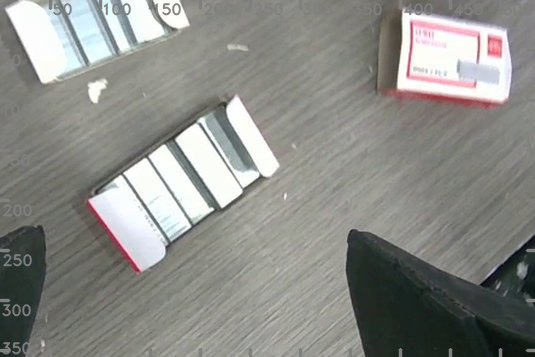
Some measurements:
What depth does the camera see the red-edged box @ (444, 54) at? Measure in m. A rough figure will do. 0.25
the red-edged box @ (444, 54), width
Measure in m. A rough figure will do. 0.04
